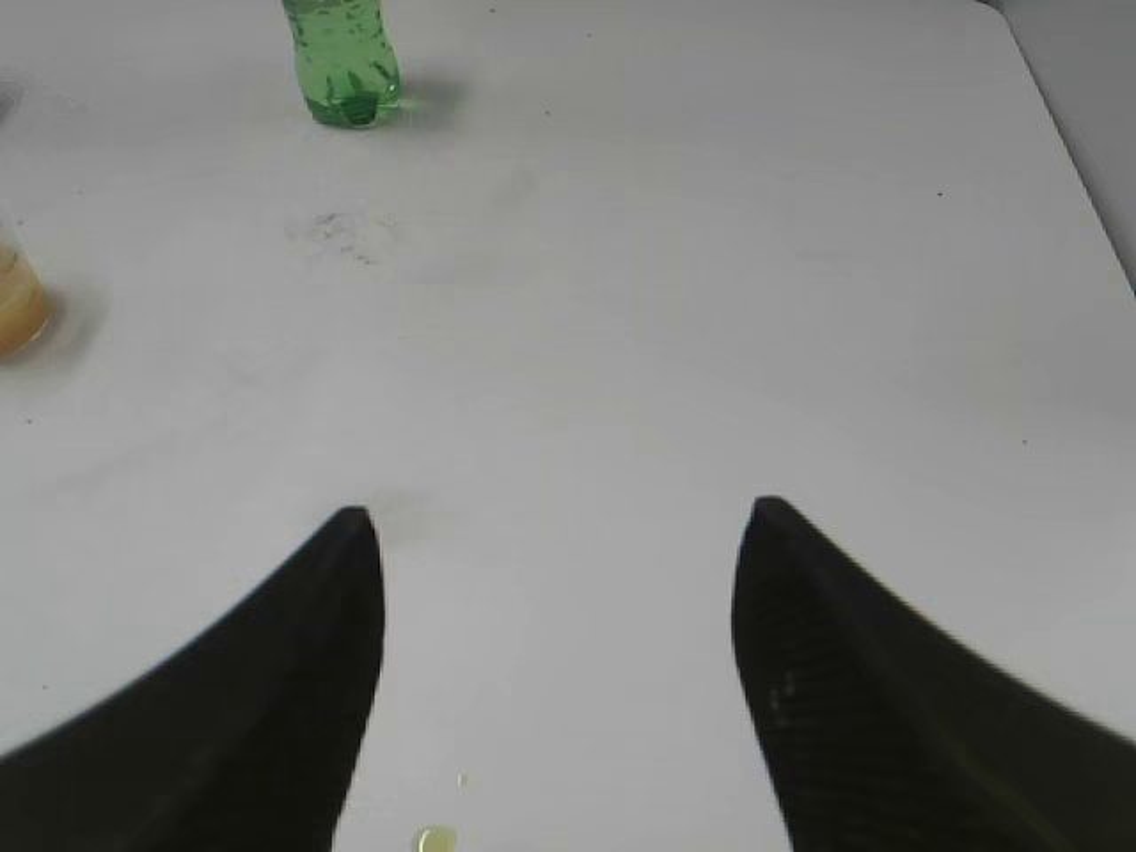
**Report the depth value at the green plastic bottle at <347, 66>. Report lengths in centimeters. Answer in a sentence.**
The z-distance from the camera to the green plastic bottle at <347, 66> is 51.3 centimeters.

